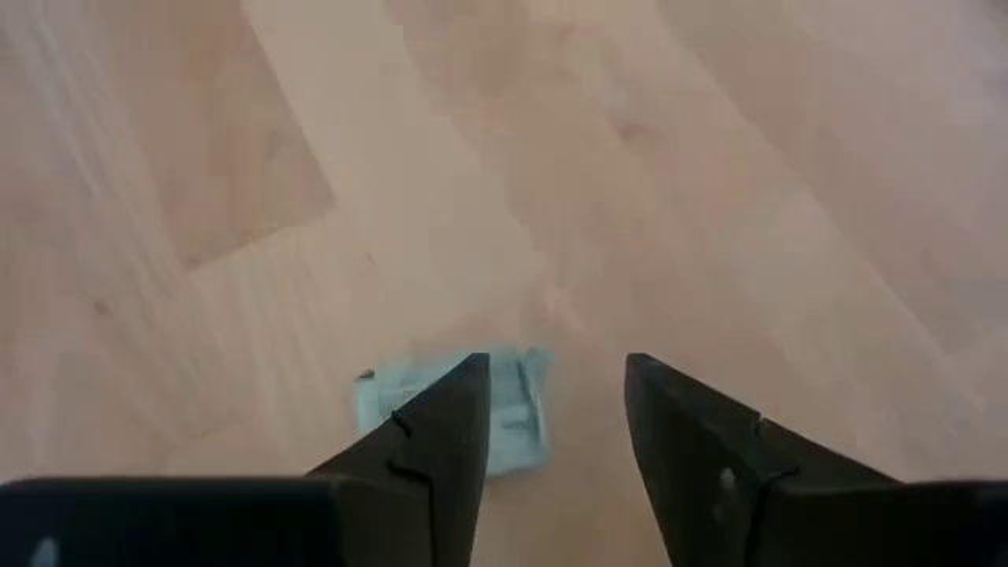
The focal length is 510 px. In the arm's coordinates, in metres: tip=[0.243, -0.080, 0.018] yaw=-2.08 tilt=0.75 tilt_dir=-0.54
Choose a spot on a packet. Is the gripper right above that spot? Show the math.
Packet: pixel (515, 416)
Where the gripper would land: (538, 401)
Offset right in the picture ~ -0.007 m
Offset up in the picture ~ -0.004 m
Picture right, in the arm's axes = (cos(yaw), sin(yaw)) = (cos(-2.08), sin(-2.08)) = (-0.487, -0.873)
Picture up, in the arm's axes = (-sin(yaw), cos(yaw)) = (0.873, -0.487)
Move = offset right * picture right + offset up * picture up = -0.007 * (-0.487, -0.873) + (-0.004) * (0.873, -0.487) = (0.000, 0.008) m
Target = tip + move = (0.243, -0.080) + (0.000, 0.008) = (0.243, -0.072) m
Length of the move = sqrt(0.000**2 + 0.008**2) = 0.008 m
Lined up (within 0.02 m)? 0.008 < 0.02, so yes
